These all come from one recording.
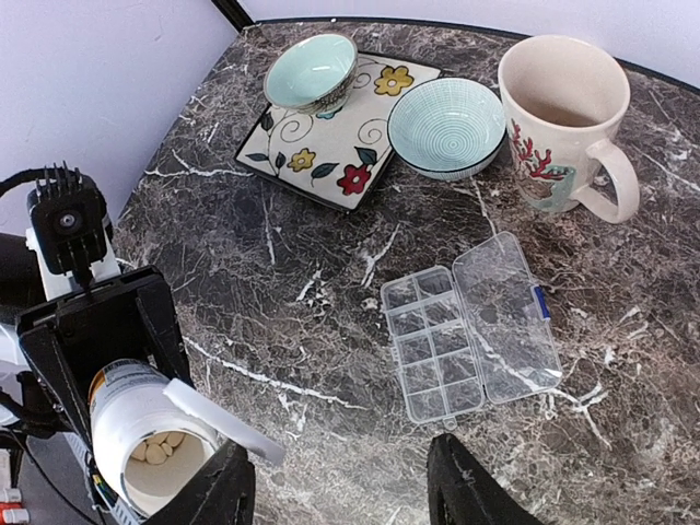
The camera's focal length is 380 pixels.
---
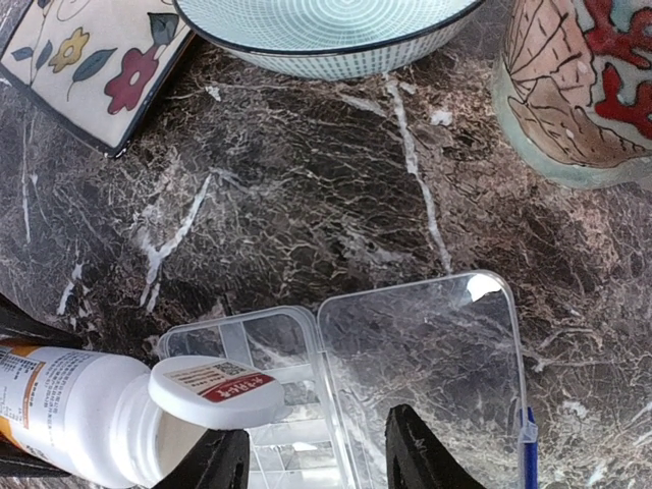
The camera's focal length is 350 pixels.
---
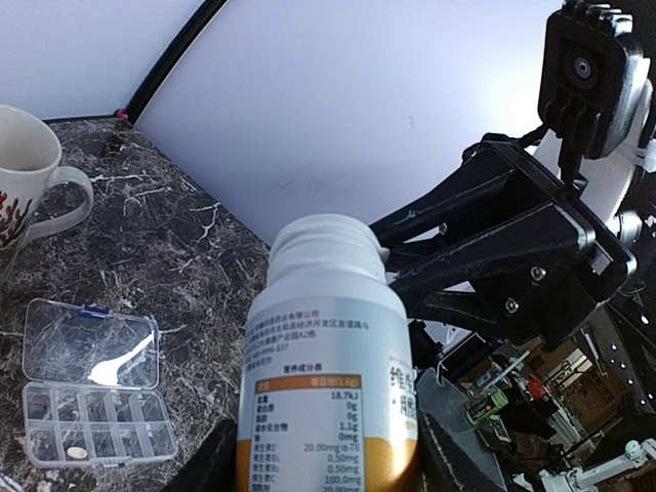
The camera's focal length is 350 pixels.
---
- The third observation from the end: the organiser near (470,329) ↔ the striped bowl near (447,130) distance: 7.8 inches.
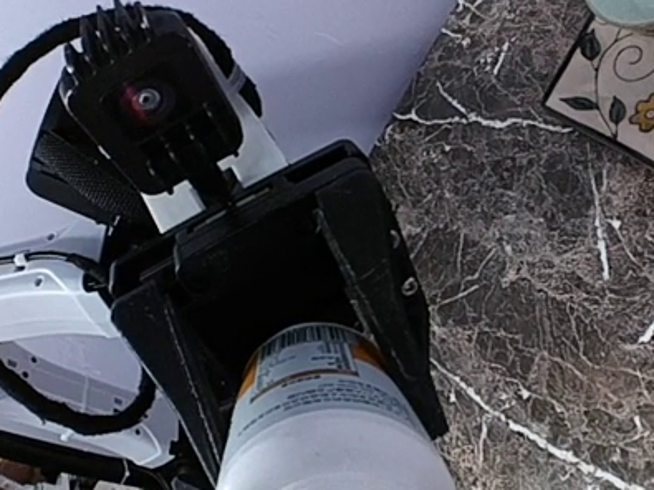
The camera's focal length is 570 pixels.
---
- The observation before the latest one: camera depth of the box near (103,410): 9.2 inches.
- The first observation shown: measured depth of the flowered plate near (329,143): 16.5 inches.
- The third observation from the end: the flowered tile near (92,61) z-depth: 6.0 inches.
